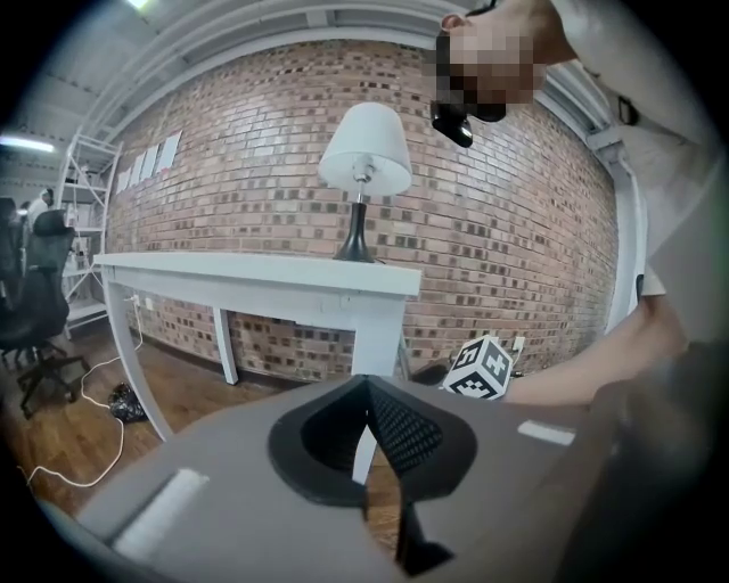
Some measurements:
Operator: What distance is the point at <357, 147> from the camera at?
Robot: 10.0 inches
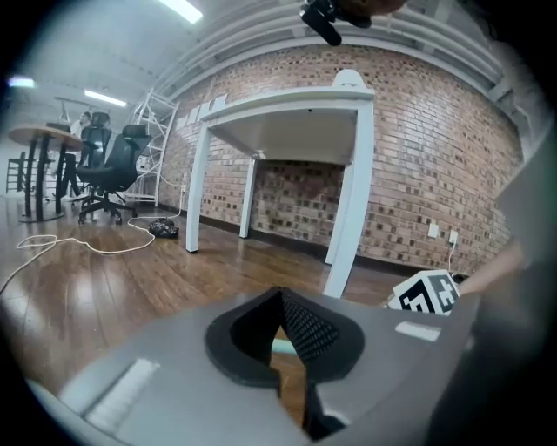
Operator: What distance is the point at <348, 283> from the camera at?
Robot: 24.3 inches
